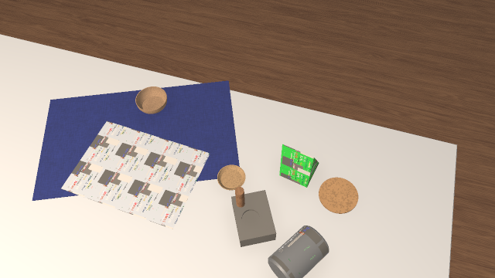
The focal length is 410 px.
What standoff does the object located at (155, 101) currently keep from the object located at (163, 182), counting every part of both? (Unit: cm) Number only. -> 5
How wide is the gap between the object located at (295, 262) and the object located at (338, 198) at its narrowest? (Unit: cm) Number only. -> 8
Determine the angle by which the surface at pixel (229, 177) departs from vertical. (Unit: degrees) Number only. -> 90
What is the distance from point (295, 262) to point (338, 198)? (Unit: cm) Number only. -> 21
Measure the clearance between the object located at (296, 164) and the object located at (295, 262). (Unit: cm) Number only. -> 11
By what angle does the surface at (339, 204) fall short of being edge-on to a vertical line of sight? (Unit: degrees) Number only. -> 90
